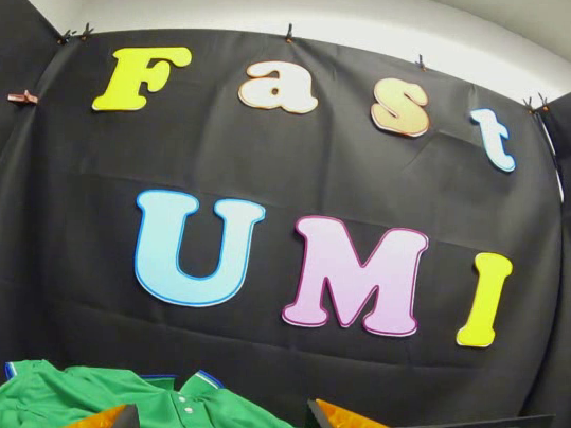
> How far is the spot at pixel (69,85) from where the picture was taken (centimetres)?
97.2 cm
> The spot at pixel (118,150) vs the spot at pixel (406,37), which is nearer the lens?
the spot at pixel (118,150)
> camera to the spot at pixel (478,255) distance pls
Use centimetres.
94.2 cm
> Pick the farther one: the spot at pixel (61,359) or the spot at pixel (422,186).
the spot at pixel (422,186)
> how far away is the spot at pixel (467,145) from the camera in this shot
Use centimetres.
107.1 cm
